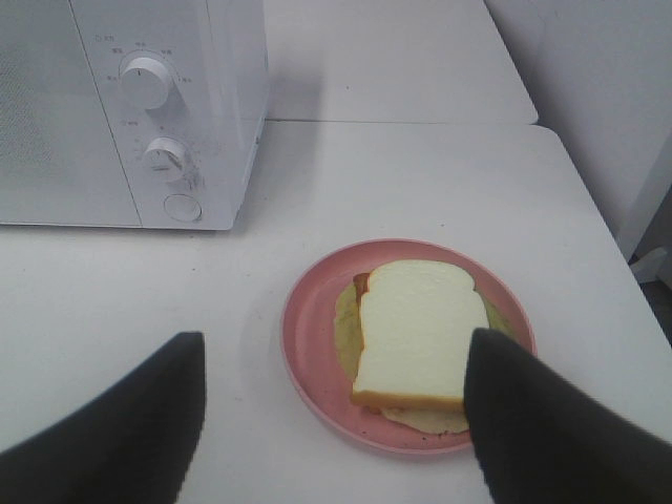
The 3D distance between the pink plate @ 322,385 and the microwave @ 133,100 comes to 10.8 inches.
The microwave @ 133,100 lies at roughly 16.6 inches from the camera.
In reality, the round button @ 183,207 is 1.4 inches wide.
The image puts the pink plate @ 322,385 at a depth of 16.7 inches.
